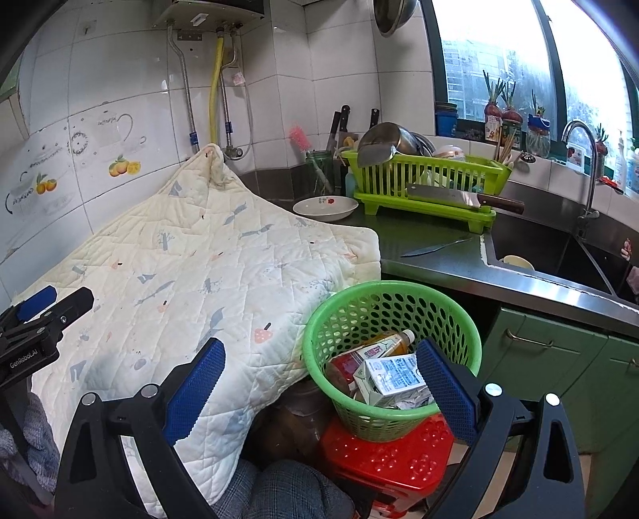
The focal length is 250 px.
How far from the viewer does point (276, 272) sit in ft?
1.441

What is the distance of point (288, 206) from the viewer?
2.668 feet

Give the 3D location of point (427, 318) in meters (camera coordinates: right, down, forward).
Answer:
(0.207, 0.090, 0.429)

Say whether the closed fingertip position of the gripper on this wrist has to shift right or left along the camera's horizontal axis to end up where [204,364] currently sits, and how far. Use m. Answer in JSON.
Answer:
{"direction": "left", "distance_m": 0.048}

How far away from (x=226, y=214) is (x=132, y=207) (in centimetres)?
27.6

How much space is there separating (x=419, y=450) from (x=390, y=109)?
1.018 m

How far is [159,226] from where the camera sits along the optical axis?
21.10 inches

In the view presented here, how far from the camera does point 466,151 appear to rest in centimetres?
66.8

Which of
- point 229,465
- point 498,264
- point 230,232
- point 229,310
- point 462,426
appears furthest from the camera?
point 230,232

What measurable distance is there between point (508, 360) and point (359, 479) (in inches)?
16.28

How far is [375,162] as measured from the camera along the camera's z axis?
0.537 metres

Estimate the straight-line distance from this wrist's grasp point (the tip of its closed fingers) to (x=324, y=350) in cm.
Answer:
30.2

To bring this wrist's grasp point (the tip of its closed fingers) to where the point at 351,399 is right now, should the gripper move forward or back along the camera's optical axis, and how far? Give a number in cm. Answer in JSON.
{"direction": "forward", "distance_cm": 13.3}

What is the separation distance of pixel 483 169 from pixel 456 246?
198 millimetres

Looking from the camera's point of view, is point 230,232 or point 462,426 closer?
point 462,426

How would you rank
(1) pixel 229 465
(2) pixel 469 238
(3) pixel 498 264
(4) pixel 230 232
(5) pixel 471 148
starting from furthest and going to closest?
1. (5) pixel 471 148
2. (4) pixel 230 232
3. (2) pixel 469 238
4. (3) pixel 498 264
5. (1) pixel 229 465

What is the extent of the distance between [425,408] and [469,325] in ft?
0.545

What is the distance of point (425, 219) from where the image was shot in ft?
2.031

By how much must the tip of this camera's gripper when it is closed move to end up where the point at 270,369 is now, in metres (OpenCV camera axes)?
(-0.067, 0.098, 0.185)

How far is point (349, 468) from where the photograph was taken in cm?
36.4

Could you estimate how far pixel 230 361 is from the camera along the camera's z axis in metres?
0.278

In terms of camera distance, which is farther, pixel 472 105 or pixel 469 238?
pixel 472 105

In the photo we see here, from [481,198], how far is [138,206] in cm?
85.7

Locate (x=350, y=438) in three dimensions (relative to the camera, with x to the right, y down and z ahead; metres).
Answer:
(0.064, 0.340, 0.415)

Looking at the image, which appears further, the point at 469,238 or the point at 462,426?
the point at 469,238

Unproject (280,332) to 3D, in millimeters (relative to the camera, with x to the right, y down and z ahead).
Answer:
(-53, 83, 327)

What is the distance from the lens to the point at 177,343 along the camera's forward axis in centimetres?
30.3
